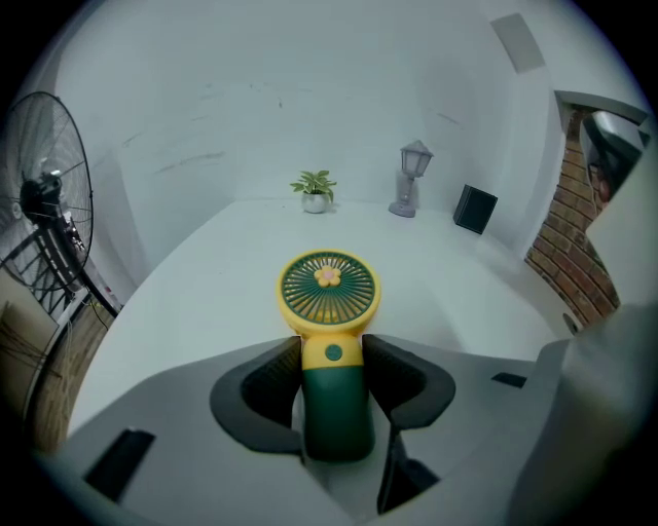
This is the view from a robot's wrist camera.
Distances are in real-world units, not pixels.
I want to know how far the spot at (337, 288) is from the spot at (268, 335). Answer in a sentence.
The straight-line distance between the spot at (337, 288) and the spot at (268, 335) is 7.0 centimeters.

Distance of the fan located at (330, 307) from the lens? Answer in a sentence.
The fan located at (330, 307) appears at a camera distance of 10.6 centimeters.

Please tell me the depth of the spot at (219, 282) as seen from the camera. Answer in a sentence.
The estimated depth of the spot at (219, 282) from the camera is 15.6 centimeters.

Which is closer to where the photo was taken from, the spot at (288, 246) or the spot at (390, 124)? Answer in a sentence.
Looking at the spot at (288, 246) and the spot at (390, 124), the camera sits closer to the spot at (288, 246).

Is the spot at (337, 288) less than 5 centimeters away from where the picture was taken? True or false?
false

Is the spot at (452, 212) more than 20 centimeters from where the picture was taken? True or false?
true

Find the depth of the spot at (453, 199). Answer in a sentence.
The spot at (453, 199) has a depth from the camera of 43.0 centimeters.

